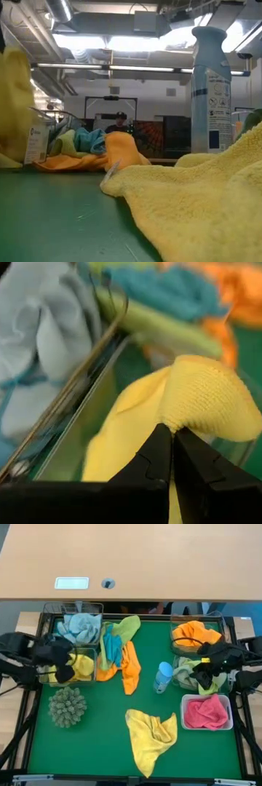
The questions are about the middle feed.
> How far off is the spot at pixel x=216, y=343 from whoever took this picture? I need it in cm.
Roughly 26.2 cm from the viewpoint.
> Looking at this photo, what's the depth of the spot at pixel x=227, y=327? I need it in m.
0.302 m, roughly.
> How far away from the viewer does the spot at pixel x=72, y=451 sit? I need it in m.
I'd estimate 0.269 m.
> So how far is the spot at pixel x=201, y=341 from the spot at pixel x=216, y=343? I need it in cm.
Looks like 1.9 cm.
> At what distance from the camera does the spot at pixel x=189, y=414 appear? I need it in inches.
Maybe 3.9 in.
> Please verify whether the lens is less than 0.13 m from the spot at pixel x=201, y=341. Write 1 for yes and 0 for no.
0
